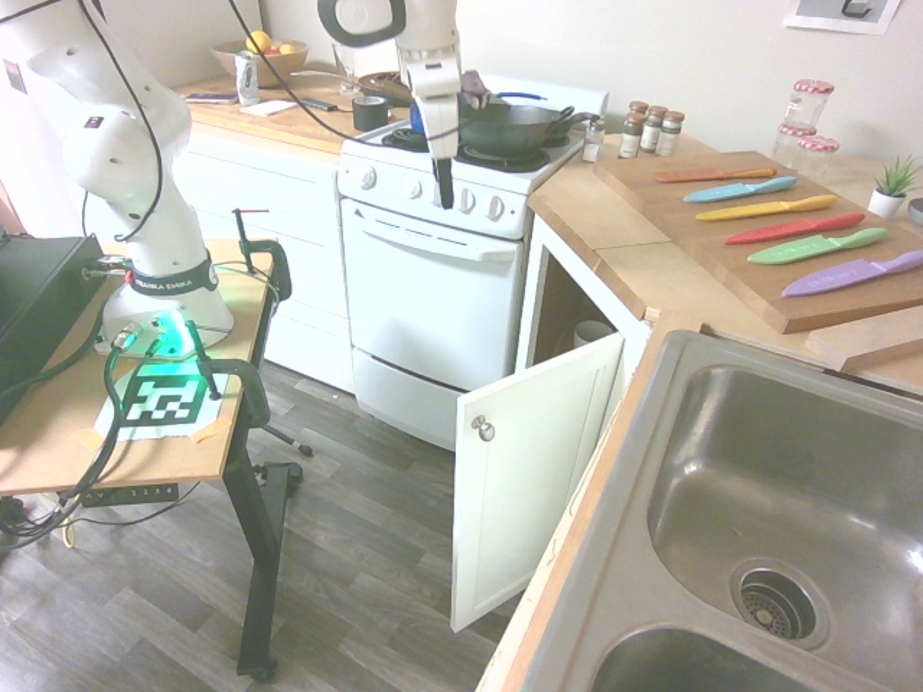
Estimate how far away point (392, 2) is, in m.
0.693
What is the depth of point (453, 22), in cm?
74.5
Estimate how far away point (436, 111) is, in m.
0.742
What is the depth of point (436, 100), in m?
0.740
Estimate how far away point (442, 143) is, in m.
0.763
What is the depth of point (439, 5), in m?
0.711
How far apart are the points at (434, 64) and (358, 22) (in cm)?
10.6
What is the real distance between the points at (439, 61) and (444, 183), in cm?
16.8
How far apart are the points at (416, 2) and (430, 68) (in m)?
0.076
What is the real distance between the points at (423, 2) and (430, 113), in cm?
12.8
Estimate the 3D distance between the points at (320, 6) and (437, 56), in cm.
15.4
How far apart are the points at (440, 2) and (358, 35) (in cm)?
11.1
